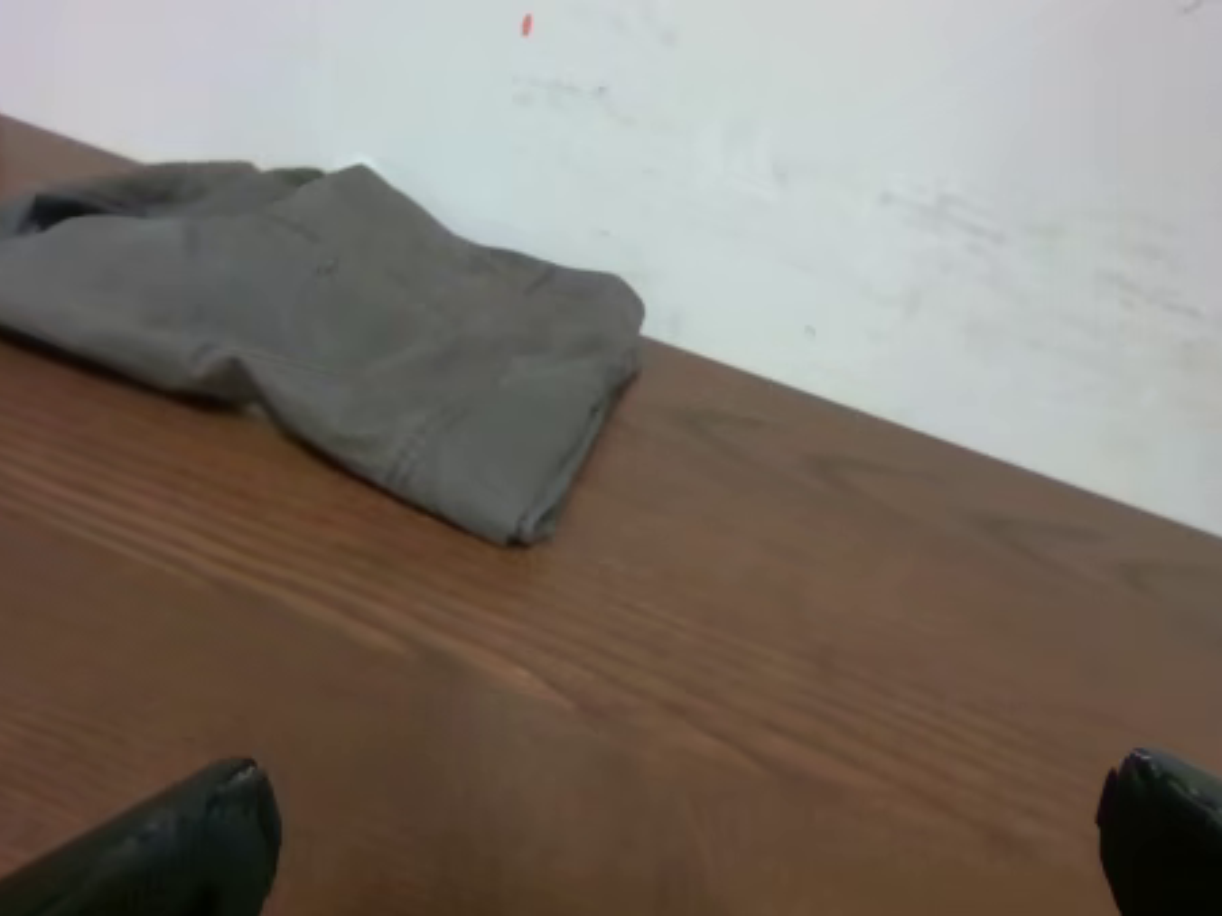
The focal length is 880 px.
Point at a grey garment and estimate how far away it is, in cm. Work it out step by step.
Pixel: (272, 288)
Edge pixels: (48, 189), (598, 428)
Span in the image = sqrt((598 - 48)^2 + (428 - 189)^2) = 600 px
Real span ≈ 30.9 cm
Distance = focal length * real span / span in the image = 880 * 30.9 / 600 = 45.3 cm
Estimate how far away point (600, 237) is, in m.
0.582
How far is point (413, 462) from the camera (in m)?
0.371
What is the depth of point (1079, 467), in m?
0.617
